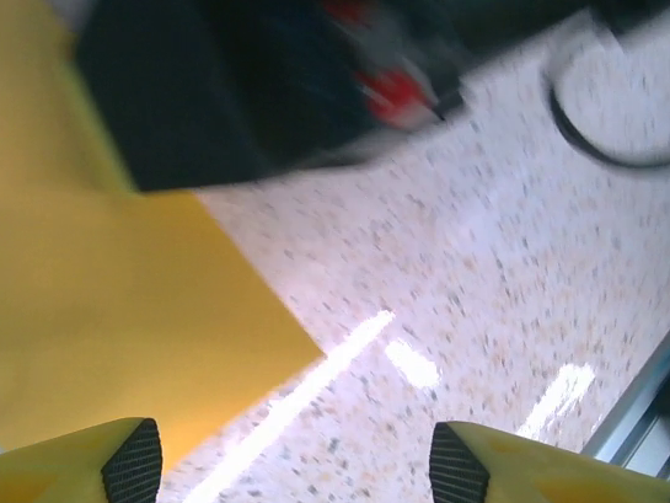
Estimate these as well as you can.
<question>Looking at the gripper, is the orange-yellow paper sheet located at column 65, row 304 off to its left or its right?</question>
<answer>left</answer>
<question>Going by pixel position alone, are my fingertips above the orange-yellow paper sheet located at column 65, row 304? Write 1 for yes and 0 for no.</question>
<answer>0</answer>
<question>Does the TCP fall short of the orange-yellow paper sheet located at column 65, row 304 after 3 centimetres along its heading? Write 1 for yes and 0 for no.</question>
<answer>1</answer>
